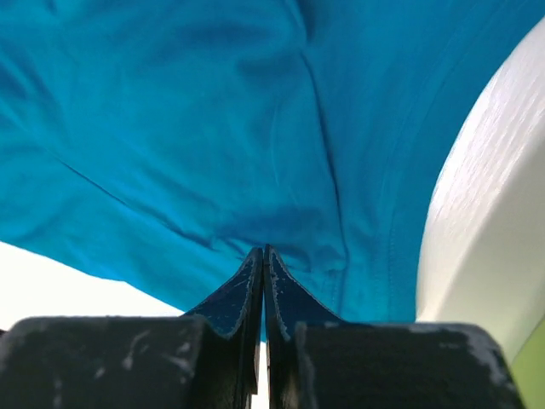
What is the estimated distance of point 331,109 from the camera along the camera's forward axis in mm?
139

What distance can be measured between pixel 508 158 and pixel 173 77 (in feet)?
0.47

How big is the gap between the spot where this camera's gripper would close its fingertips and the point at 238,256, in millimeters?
37

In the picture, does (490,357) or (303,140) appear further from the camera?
(303,140)

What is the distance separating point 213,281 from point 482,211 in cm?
14.4

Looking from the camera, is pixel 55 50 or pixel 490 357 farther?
pixel 55 50

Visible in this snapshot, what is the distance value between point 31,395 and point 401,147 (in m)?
0.14

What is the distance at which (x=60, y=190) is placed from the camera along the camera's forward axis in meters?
0.19

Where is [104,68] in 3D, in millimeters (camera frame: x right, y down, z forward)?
(-77, -64, 152)

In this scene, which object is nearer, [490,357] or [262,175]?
[490,357]

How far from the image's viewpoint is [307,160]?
0.15 meters

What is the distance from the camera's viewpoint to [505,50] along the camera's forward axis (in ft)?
0.38

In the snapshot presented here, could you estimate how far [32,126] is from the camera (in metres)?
0.17

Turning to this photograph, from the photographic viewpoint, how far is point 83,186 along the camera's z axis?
0.19 m

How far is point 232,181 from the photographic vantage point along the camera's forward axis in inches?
6.46

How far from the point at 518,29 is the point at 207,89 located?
118 millimetres

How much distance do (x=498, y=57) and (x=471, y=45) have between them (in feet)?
0.04

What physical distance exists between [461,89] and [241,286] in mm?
109

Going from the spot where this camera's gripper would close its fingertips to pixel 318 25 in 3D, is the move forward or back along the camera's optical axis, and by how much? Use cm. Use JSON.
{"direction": "back", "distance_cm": 2.3}

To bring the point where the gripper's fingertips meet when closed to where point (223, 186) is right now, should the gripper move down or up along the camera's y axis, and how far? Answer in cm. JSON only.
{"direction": "up", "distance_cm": 3.1}

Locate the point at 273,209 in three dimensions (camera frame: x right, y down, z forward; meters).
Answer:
(0.001, 0.001, 0.166)

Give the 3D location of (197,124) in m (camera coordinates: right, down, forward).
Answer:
(-0.035, -0.038, 0.155)

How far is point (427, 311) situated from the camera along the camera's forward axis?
0.581 feet

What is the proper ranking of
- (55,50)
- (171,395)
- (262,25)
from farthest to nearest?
(55,50), (262,25), (171,395)

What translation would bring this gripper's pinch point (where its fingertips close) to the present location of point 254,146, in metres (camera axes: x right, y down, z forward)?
(-0.005, -0.048, 0.004)

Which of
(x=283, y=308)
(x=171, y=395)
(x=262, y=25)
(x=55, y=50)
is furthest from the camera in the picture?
(x=55, y=50)

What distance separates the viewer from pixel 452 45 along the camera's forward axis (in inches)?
4.68
